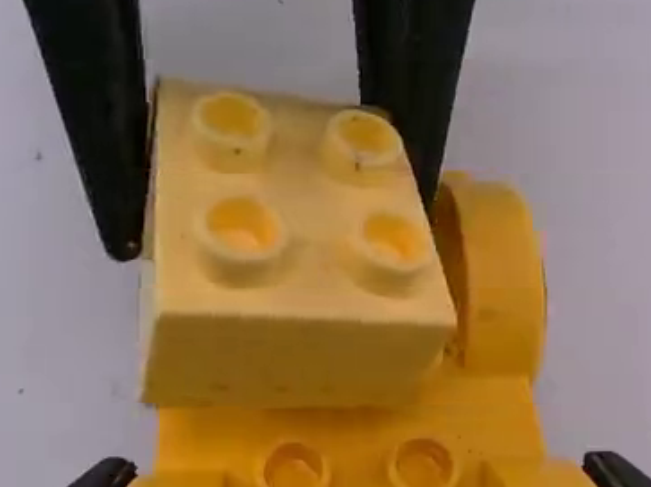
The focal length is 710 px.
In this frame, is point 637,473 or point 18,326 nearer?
point 637,473

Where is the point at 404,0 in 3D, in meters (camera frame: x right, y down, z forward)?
(0.010, -0.031, 0.090)

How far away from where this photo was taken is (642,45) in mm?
182

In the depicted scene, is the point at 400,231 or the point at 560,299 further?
the point at 560,299

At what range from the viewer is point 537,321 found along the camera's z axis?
9.8cm

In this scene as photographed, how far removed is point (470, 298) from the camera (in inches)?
3.76

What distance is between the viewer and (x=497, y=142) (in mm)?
157

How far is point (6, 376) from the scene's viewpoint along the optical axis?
119 mm

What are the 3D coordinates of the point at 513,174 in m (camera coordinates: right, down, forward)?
(0.041, -0.015, 0.151)

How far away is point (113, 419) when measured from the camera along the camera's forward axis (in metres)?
0.114

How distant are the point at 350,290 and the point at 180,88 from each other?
3.5 centimetres

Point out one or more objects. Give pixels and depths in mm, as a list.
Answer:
- pale block [296,249]: 77 mm

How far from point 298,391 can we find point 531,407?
0.035 m

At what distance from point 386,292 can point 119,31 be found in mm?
42

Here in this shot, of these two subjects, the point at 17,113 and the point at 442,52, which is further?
the point at 17,113

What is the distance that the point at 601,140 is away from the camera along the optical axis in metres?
0.158

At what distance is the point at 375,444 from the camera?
8.9 centimetres

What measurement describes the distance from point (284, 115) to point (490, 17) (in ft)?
0.391
